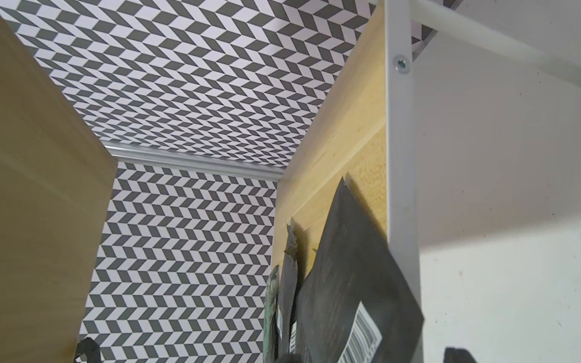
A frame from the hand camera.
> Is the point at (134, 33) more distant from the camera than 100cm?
No.
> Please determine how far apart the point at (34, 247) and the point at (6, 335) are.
4.9cm.
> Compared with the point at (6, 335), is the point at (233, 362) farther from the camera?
Yes.
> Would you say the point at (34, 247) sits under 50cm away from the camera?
Yes.
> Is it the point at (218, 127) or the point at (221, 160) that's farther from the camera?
The point at (221, 160).
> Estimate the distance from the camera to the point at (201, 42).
47.7cm.
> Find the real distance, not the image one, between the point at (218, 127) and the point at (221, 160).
17.5cm.
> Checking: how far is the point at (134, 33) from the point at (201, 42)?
8.7cm.
